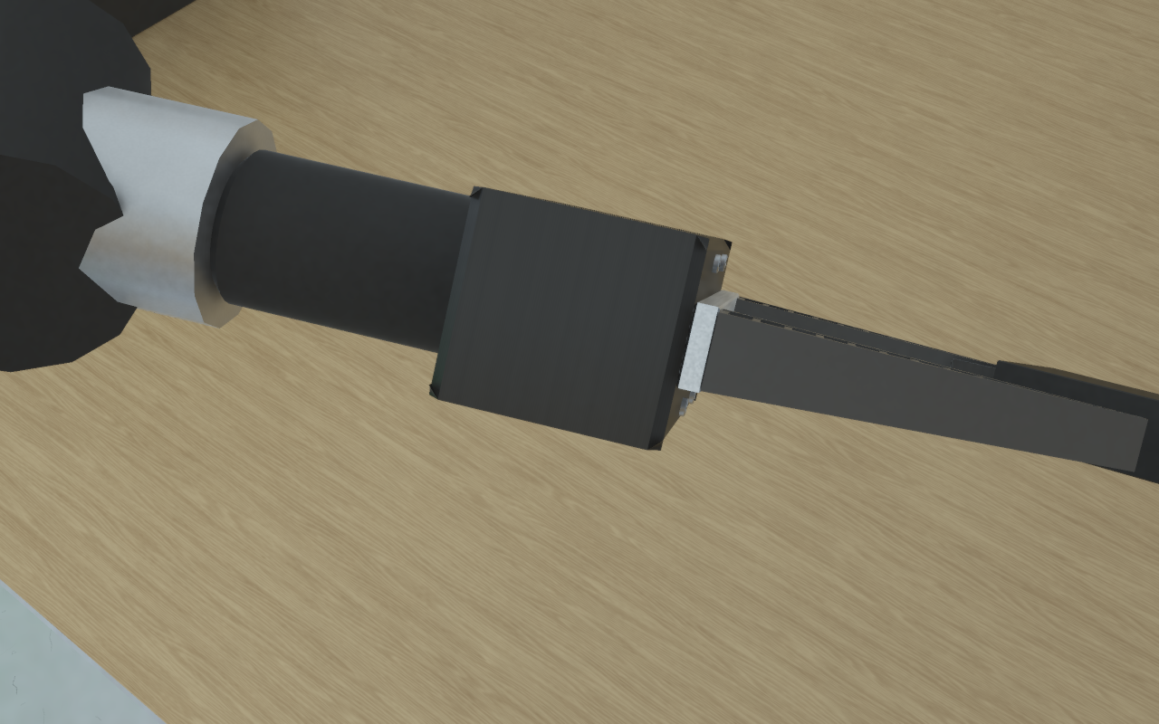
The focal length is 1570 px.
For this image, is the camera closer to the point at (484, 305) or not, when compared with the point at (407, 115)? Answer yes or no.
yes
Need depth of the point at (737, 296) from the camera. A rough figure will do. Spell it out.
forty-seven centimetres
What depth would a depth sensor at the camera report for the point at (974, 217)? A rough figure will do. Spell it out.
two hundred ten centimetres
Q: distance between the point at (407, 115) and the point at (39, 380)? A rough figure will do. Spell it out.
sixty-eight centimetres
